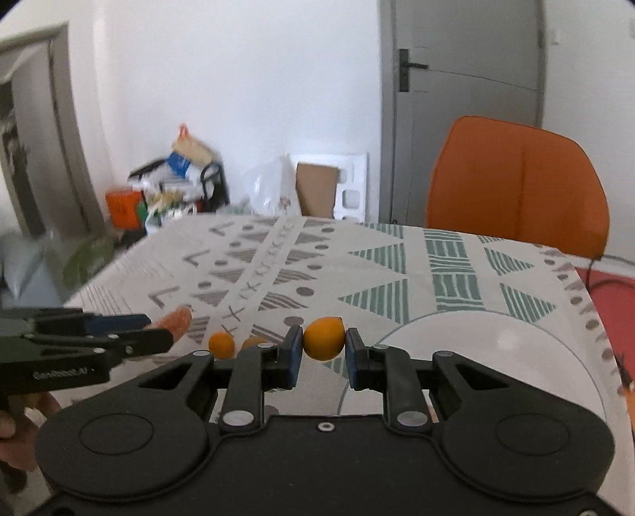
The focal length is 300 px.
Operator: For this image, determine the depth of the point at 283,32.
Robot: 122.1 cm
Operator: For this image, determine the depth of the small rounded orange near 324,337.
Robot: 12.4 cm
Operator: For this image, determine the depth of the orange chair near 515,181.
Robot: 55.3 cm
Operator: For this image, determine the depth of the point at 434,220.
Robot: 55.6 cm
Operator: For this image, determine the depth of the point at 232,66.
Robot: 138.0 cm
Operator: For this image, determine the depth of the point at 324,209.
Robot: 167.9 cm
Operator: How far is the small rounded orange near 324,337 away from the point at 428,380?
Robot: 5.1 cm
